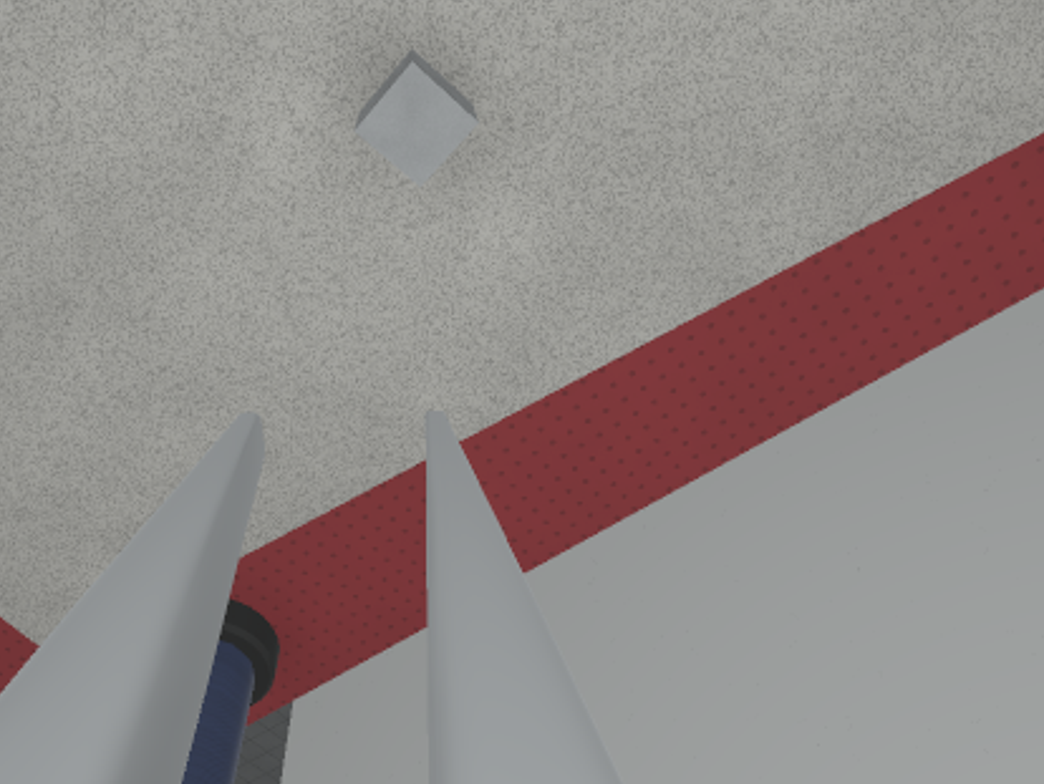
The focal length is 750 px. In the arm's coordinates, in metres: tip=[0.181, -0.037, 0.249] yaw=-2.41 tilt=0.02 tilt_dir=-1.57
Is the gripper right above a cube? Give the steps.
Cube: at (417, 119)
Spot straight below the gripper: (383, 137)
Error right in the image ≈ 0.013 m
Error up in the image ≈ 0.007 m
Image right, in the arm's axes = (cos(yaw), sin(yaw)) = (cos(-2.41), sin(-2.41)) = (-0.744, -0.668)
Image up, in the arm's axes = (-sin(yaw), cos(yaw)) = (0.668, -0.744)
Move = error right * image right + error up * image up = 0.013 * (-0.744, -0.668) + 0.007 * (0.668, -0.744) = (-0.005, -0.014) m
Target = tip + move = (0.181, -0.037) + (-0.005, -0.014) = (0.176, -0.051) m
Distance to move = sqrt((-0.005)^2 + (-0.014)^2) = 0.015 m
Lined up (within 0.02 m)? 0.015 < 0.02, so yes
